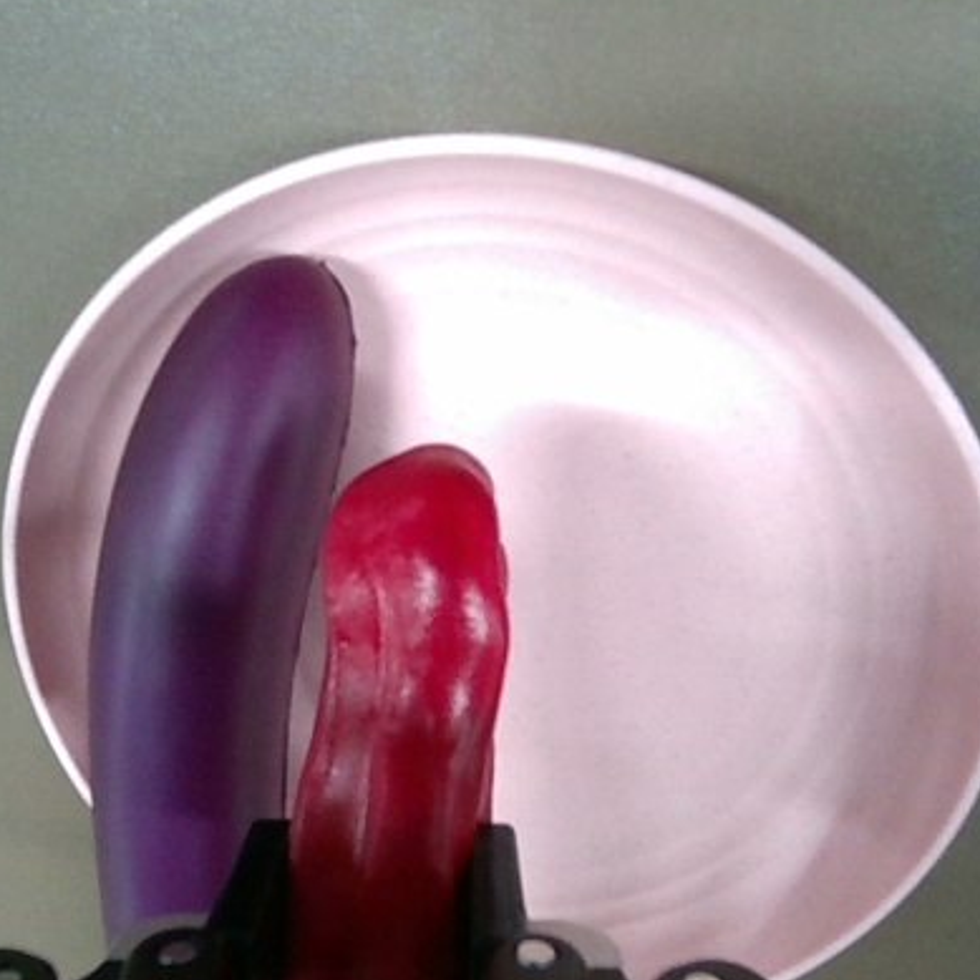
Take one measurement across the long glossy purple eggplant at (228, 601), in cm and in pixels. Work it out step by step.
Real span ≈ 3.6 cm
Edges: (95, 579), (302, 614)
Apparent span = √((302 − 95)² + (614 − 579)²) = 210 px
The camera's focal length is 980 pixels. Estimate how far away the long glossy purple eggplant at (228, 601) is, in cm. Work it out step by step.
Depth = focal length × real span ÷ apparent span = 980 × 3.6 ÷ 210 = 16.8 cm
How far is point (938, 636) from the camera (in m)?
0.183
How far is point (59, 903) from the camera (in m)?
0.284
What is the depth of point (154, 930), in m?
0.126
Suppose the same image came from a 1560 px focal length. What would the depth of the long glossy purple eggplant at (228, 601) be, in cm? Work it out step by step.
Depth = focal length × real span ÷ apparent span = 1560 × 3.6 ÷ 210 = 26.7 cm
